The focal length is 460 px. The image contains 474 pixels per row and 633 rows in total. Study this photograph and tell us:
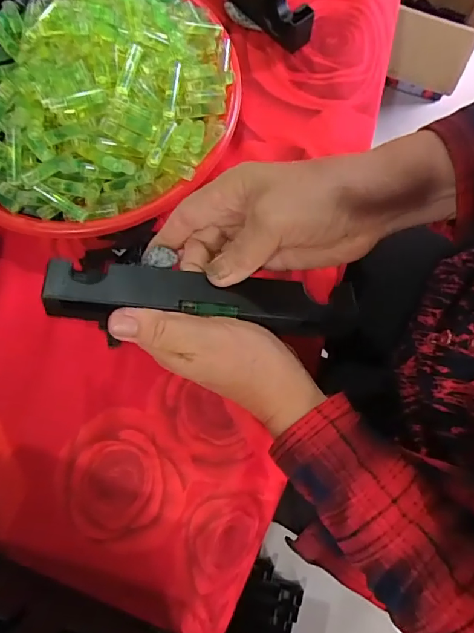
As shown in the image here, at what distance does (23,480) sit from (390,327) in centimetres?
34.2

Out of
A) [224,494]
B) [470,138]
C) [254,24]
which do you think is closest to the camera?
[470,138]

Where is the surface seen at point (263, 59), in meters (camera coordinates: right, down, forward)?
(0.024, -0.232, 0.413)

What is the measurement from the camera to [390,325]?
445 millimetres

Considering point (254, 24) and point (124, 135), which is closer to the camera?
point (124, 135)

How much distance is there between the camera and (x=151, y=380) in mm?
345

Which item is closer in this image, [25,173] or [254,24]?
[25,173]

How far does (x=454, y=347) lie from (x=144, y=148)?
0.877ft

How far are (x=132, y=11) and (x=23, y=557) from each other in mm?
410

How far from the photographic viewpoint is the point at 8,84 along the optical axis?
330mm

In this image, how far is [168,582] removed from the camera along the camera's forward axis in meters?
0.318

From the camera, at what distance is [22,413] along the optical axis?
1.119ft

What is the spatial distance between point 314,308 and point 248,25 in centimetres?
28.7

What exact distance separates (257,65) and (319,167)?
21.3cm

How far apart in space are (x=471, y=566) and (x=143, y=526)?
0.684 feet

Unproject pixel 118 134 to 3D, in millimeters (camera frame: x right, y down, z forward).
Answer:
(-87, -134, 336)

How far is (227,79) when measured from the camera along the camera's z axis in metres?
0.365

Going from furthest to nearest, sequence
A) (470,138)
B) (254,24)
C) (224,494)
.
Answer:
1. (254,24)
2. (224,494)
3. (470,138)

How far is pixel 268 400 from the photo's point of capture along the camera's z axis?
0.928ft

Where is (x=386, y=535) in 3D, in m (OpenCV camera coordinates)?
(0.085, 0.124, 0.260)

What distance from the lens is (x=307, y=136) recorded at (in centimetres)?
39.9

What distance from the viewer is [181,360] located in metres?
0.273

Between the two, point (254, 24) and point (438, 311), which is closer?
point (438, 311)
